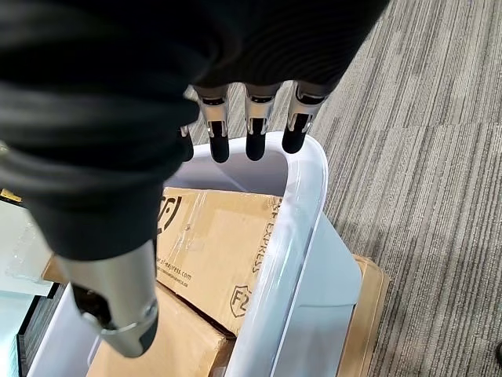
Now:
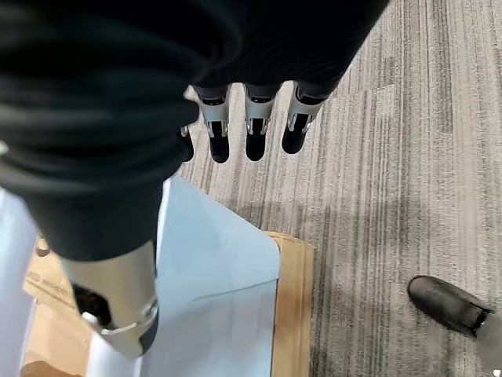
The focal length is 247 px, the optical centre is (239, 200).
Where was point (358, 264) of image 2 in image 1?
[440, 309]
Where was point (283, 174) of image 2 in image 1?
[365, 195]
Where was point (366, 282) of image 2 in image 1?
[447, 330]
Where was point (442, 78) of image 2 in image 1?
out of view
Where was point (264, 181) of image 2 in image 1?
[342, 198]
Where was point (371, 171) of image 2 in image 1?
[474, 211]
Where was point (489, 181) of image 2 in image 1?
out of view
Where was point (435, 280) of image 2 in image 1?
out of view
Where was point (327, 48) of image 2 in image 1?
on the gripper
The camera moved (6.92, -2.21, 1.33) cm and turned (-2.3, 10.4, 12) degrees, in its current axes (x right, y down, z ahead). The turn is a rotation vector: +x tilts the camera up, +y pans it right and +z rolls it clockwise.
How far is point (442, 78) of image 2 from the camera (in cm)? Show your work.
In image 1: out of view, so can't triangulate
Depth ≈ 53.0 cm
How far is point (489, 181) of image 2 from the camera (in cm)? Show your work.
In image 1: out of view, so can't triangulate
Depth ≈ 44.9 cm
